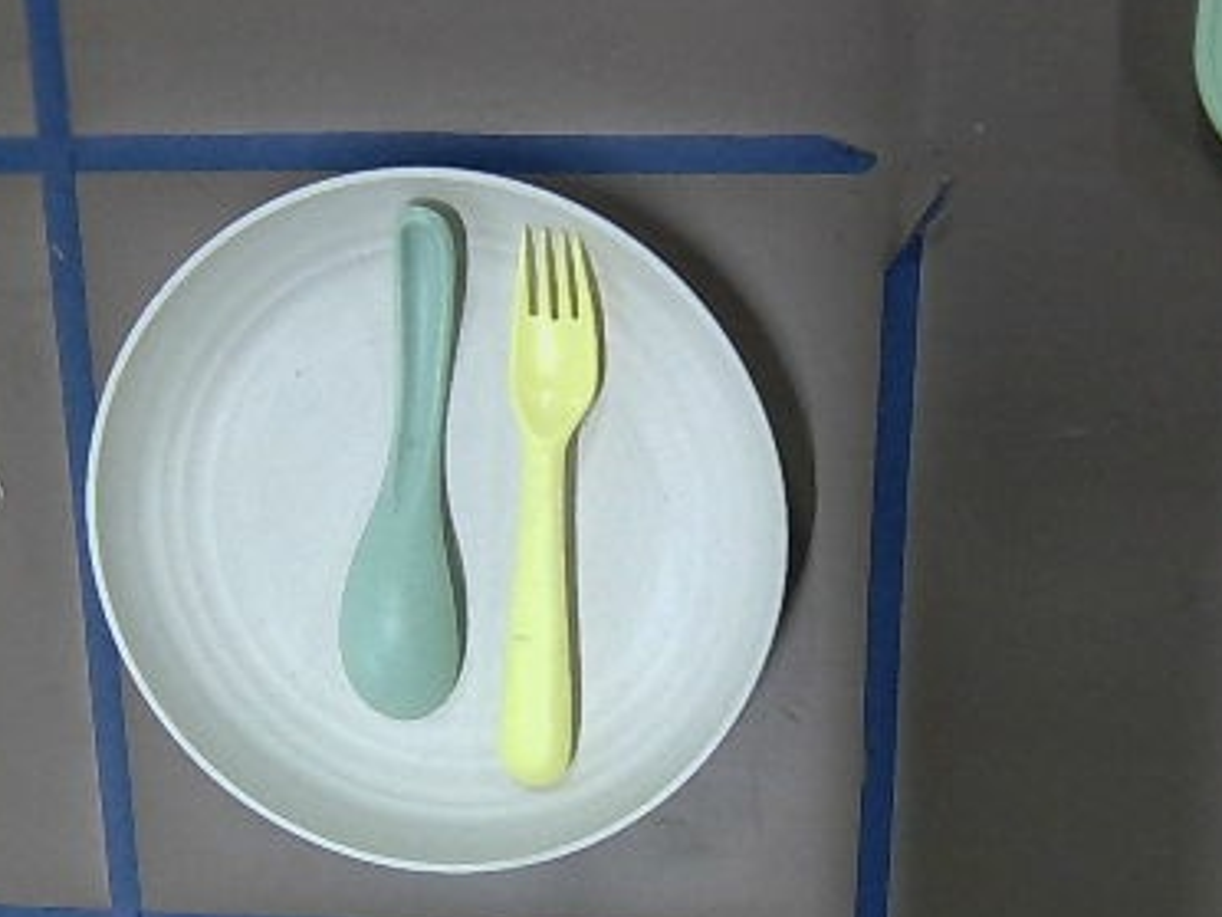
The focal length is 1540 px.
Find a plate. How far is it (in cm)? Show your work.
Pixel: (241, 438)
Edge pixels: (436, 172), (436, 869)
Size in the image = 869 - 172 = 697 px
True size: about 20.7 cm
Depth = focal length * true size / size in the image = 1540 * 20.7 / 697 = 45.7 cm
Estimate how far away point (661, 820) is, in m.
0.482
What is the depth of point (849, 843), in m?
0.478
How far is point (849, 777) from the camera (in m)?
0.472
